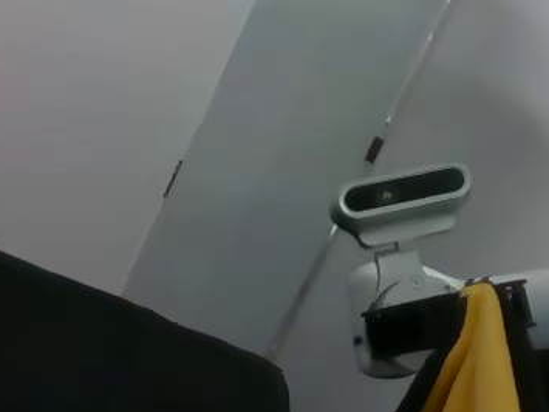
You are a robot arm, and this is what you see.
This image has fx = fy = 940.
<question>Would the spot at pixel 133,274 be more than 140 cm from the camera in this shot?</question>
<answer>no</answer>
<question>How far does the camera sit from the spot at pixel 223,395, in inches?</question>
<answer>34.6</answer>
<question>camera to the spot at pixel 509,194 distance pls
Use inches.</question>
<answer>48.5</answer>
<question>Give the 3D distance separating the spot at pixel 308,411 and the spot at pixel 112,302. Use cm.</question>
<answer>43.1</answer>
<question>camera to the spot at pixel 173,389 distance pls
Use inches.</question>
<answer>33.3</answer>
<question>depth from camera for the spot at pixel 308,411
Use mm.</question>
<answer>1283</answer>
